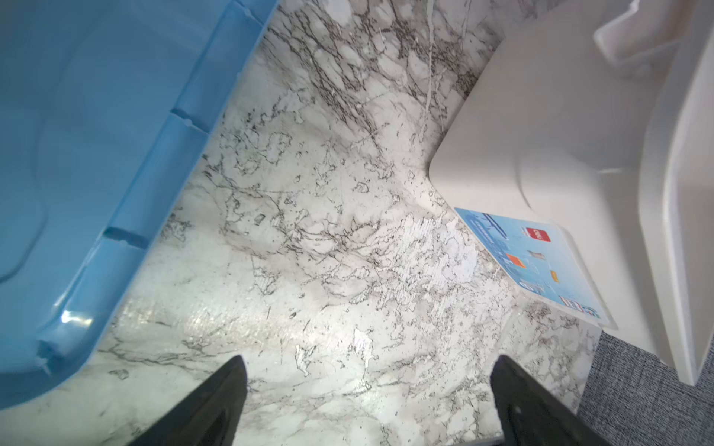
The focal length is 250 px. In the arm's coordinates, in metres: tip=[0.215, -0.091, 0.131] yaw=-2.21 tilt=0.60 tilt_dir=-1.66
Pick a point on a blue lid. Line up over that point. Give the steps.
Blue lid: pixel (120, 73)
Spot straight below the gripper: (285, 272)
Offset right in the image ≈ -0.082 m
Offset up in the image ≈ 0.121 m
Image right, in the arm's axes = (cos(yaw), sin(yaw)) = (cos(-2.21), sin(-2.21)) = (-0.597, -0.803)
Image up, in the arm's axes = (-sin(yaw), cos(yaw)) = (0.803, -0.597)
Move = offset right × image right + offset up × image up = -0.082 × (-0.597, -0.803) + 0.121 × (0.803, -0.597) = (0.146, -0.006) m
Target = tip + move = (0.215, -0.091) + (0.146, -0.006) = (0.361, -0.097) m
Length of the move = √(0.146² + (-0.006)²) = 0.146 m
Lined up before moving (within 0.02 m)? 0.146 ≥ 0.02, so no
